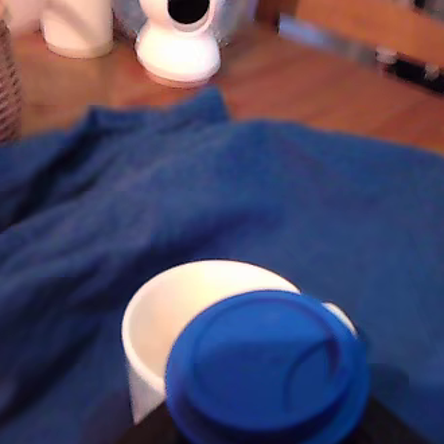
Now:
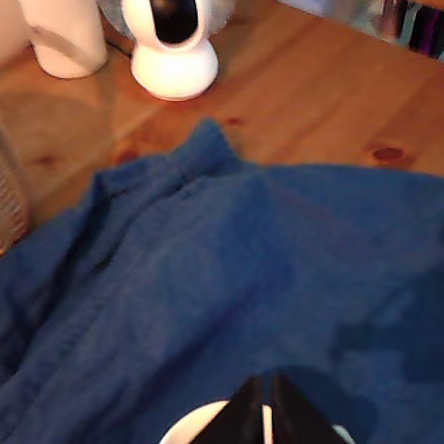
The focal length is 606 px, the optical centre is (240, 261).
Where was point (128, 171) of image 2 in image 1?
[123, 115]
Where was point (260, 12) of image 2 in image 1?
[262, 36]
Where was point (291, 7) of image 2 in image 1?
[291, 39]
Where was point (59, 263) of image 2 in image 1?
[43, 170]
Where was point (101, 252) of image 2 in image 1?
[87, 174]
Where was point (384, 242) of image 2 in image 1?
[378, 202]
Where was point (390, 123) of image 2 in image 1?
[383, 127]
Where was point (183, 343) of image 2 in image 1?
[170, 239]
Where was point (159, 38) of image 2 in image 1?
[170, 15]
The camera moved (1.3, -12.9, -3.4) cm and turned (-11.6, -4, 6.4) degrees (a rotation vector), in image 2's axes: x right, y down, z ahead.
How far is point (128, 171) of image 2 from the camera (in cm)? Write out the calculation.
In image 1: (123, 115)
Lens distortion: small
Without the rotation = (123, 115) rotated by (11.6, 4, -6.4) degrees = (136, -8)
Shift in y = -8 - 171 = -179 px
Pixels from centre = -8 - 261 = -269 px
Depth = (focal length * move down - pixels from centre * move ahead) / shift = (606 * (-12.9) - (-269) * (-3.4)) / (-179) = (-7817.4 - 914.6) / (-179) = -8732 / (-179) = 48.8 cm
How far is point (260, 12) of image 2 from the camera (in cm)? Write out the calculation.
In image 1: (262, 36)
Lens distortion: small
Without the rotation = (262, 36) rotated by (11.6, 4, -6.4) degrees = (274, -122)
Shift in y = -122 - 12 = -134 px
Pixels from centre = -122 - 261 = -383 px
Depth = (focal length * move down - pixels from centre * move ahead) / shift = (606 * (-12.9) - (-383) * (-3.4)) / (-134) = (-7817.4 - 1302.2) / (-134) = -9119.6 / (-134) = 68.1 cm
